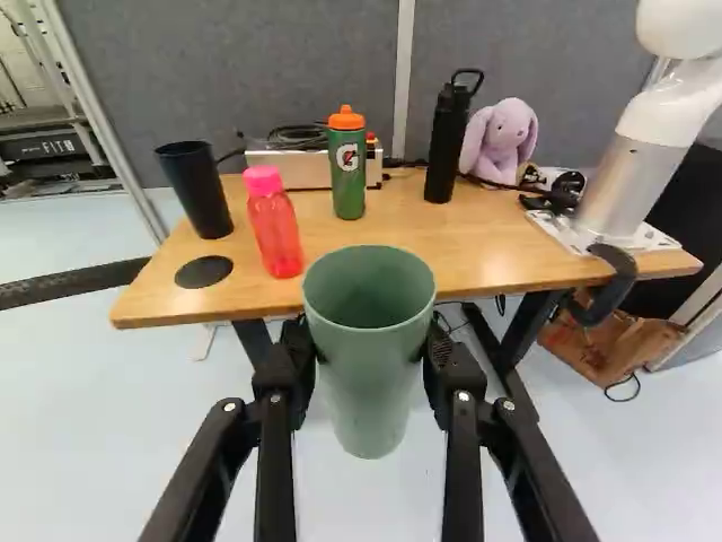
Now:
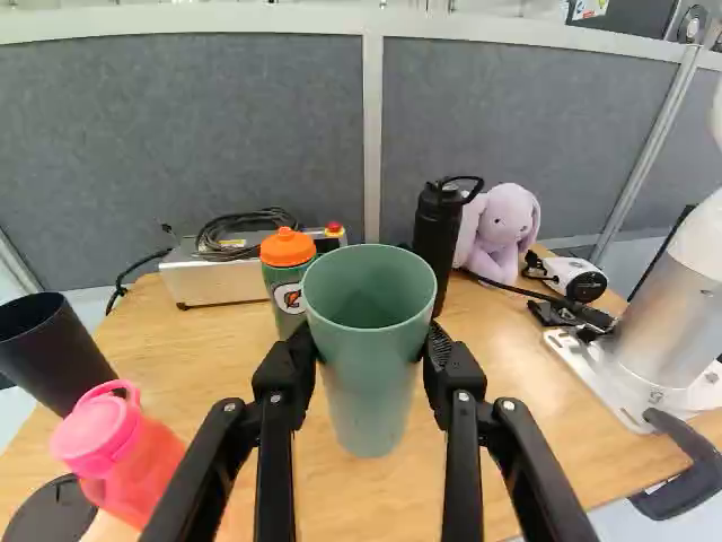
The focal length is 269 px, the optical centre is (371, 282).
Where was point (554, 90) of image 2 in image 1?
[560, 23]
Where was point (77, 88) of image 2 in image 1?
[180, 13]
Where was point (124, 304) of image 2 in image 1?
hidden
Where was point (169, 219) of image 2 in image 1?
[242, 127]
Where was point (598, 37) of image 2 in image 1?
out of view
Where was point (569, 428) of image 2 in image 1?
[531, 253]
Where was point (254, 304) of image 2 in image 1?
[313, 191]
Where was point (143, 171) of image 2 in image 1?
[224, 86]
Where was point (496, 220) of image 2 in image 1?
[499, 127]
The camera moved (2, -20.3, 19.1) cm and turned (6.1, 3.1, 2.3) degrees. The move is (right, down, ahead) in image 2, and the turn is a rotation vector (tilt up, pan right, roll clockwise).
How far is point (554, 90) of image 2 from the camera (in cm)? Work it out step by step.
Match in image 1: (560, 23)
Lens distortion: too large to triangulate
Depth by eye ~ 64.1 cm
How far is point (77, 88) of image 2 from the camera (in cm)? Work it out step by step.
Match in image 1: (180, 13)
Lens distortion: too large to triangulate
Depth by eye ~ 46.1 cm
